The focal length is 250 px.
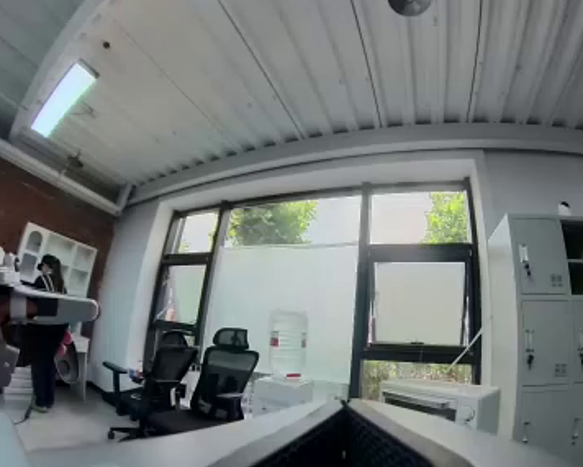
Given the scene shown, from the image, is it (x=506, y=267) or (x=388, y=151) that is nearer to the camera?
(x=506, y=267)

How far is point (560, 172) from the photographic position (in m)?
1.29

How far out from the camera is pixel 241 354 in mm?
1938

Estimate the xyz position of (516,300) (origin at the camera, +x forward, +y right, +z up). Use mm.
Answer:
(848, 1060, -284)

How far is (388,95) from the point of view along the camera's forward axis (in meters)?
1.74

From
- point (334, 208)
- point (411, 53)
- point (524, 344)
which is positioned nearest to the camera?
point (524, 344)

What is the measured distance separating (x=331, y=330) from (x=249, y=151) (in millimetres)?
1934

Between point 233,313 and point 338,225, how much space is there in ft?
4.50

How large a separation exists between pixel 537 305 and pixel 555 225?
473 millimetres

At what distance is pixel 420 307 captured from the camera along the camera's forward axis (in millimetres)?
1779

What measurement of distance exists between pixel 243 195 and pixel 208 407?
2149 millimetres

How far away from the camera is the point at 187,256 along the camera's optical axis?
10.065 ft

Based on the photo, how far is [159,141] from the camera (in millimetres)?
2624

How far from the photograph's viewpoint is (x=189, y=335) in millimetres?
2577

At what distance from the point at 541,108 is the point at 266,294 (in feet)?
9.49

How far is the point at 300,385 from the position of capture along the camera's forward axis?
133.4cm

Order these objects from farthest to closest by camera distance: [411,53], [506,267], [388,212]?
[388,212] > [411,53] > [506,267]

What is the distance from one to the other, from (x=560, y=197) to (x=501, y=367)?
56.04 inches

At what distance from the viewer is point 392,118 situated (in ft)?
6.33

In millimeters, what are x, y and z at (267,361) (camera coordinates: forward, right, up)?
(2104, -253, -1151)

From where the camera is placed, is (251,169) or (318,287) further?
(251,169)

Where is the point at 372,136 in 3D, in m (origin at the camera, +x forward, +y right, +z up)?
(2.020, 0.657, 0.841)

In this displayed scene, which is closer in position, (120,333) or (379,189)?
(379,189)
